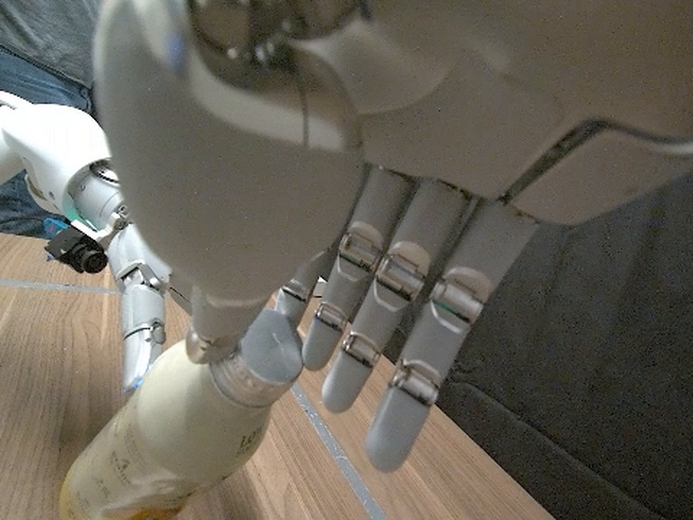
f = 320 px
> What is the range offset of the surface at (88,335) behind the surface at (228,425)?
14 in
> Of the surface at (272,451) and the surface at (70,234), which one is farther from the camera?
the surface at (272,451)
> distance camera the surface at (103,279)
26 in
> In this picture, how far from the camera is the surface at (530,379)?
19 in
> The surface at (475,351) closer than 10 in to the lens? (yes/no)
no
